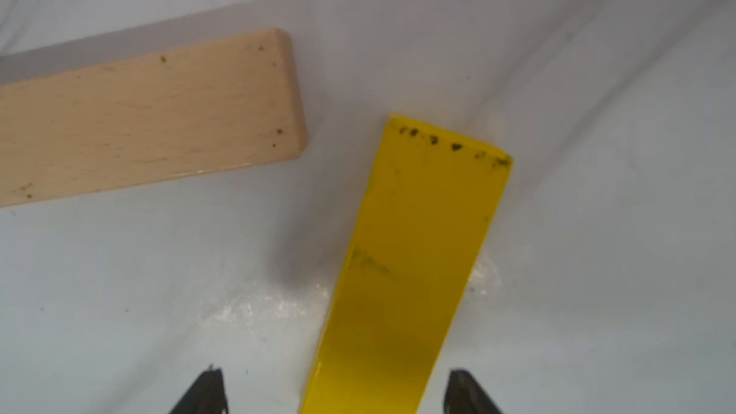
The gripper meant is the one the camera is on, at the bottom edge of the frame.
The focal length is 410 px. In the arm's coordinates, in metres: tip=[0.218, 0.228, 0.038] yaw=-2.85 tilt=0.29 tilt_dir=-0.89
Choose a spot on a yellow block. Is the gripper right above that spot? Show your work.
Yellow block: pixel (406, 283)
Spot straight below the gripper: (339, 366)
Gap right in the image ≈ 0.016 m
Gap up in the image ≈ 0.023 m
Image right, in the arm's axes = (cos(yaw), sin(yaw)) = (cos(-2.85), sin(-2.85)) = (-0.958, -0.287)
Image up, in the arm's axes = (-sin(yaw), cos(yaw)) = (0.287, -0.958)
Move = gap right * image right + gap up * image up = 0.016 * (-0.958, -0.287) + 0.023 * (0.287, -0.958) = (-0.009, -0.027) m
New position = tip + move = (0.218, 0.228) + (-0.009, -0.027) = (0.209, 0.201) m
Length of the move = sqrt((-0.009)^2 + (-0.027)^2) = 0.028 m
Lined up (within 0.02 m)? 0.028 >= 0.02, so no
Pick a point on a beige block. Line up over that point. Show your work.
Beige block: pixel (129, 120)
Spot straight below the gripper: (339, 366)
Gap right in the image ≈ -0.053 m
Gap up in the image ≈ 0.059 m
Image right, in the arm's axes = (cos(yaw), sin(yaw)) = (cos(-2.85), sin(-2.85)) = (-0.958, -0.287)
Image up, in the arm's axes = (-sin(yaw), cos(yaw)) = (0.287, -0.958)
Move = gap right * image right + gap up * image up = -0.053 * (-0.958, -0.287) + 0.059 * (0.287, -0.958) = (0.068, -0.041) m
New position = tip + move = (0.218, 0.228) + (0.068, -0.041) = (0.286, 0.187) m
Length of the move = sqrt(0.068^2 + (-0.041)^2) = 0.079 m
Lined up to begin with (within 0.02 m)? 0.079 >= 0.02, so no
